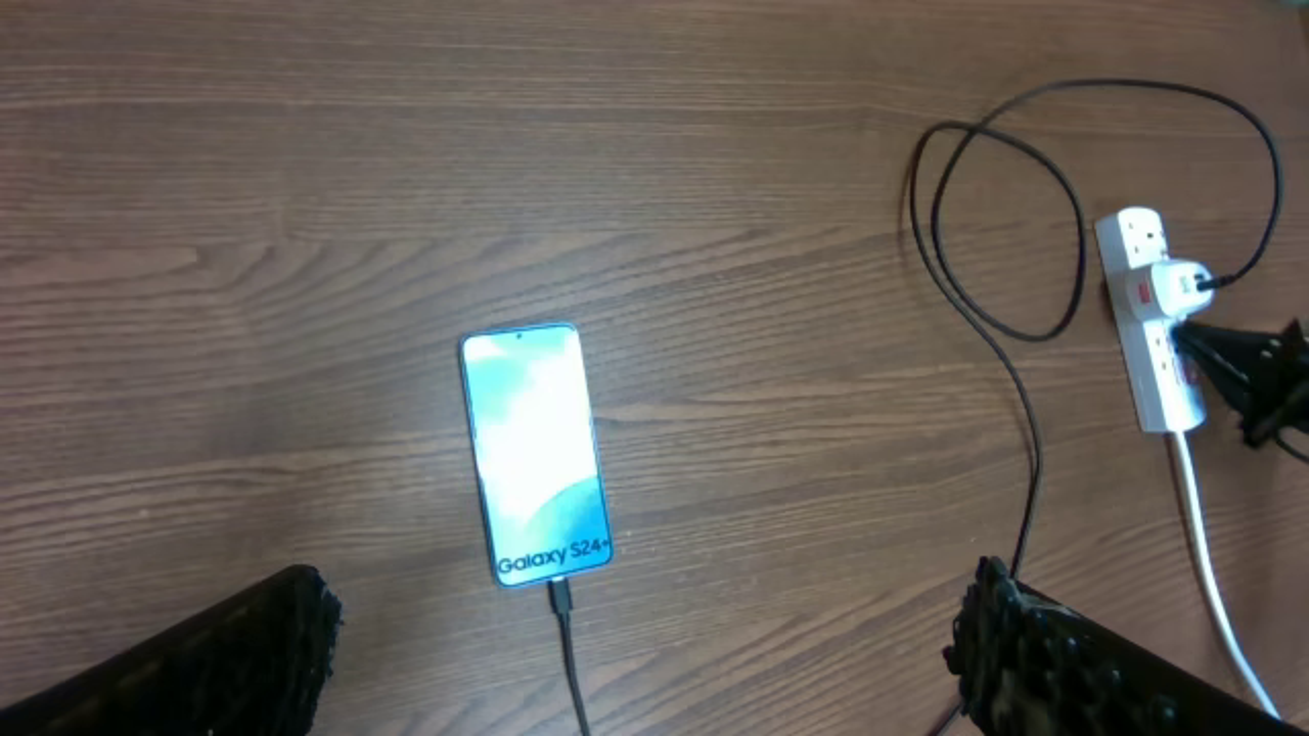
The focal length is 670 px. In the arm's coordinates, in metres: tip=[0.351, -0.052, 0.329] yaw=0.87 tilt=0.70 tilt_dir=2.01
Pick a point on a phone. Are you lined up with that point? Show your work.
Phone: pixel (524, 371)
Spot straight below the gripper: (469, 505)
Error right in the image ~ 0.028 m
Error up in the image ~ 0.084 m
Image right, in the arm's axes = (cos(yaw), sin(yaw)) = (cos(0.87), sin(0.87)) = (0.645, 0.764)
Image up, in the arm's axes = (-sin(yaw), cos(yaw)) = (-0.764, 0.645)
Move = error right * image right + error up * image up = 0.028 * (0.645, 0.764) + 0.084 * (-0.764, 0.645) = (-0.046, 0.076) m
New position = tip + move = (0.351, -0.052) + (-0.046, 0.076) = (0.305, 0.024) m
Distance to move = sqrt((-0.046)**2 + 0.076**2) = 0.089 m
Lined up (within 0.02 m)? 0.089 >= 0.02, so no
